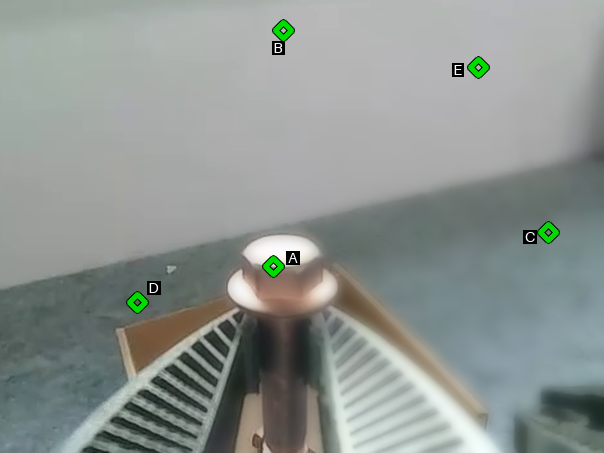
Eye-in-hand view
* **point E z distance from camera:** 56.0 centimetres
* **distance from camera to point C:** 52.3 centimetres
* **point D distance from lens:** 46.0 centimetres
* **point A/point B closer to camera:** Point A
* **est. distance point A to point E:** 50.3 centimetres
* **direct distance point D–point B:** 25.2 centimetres
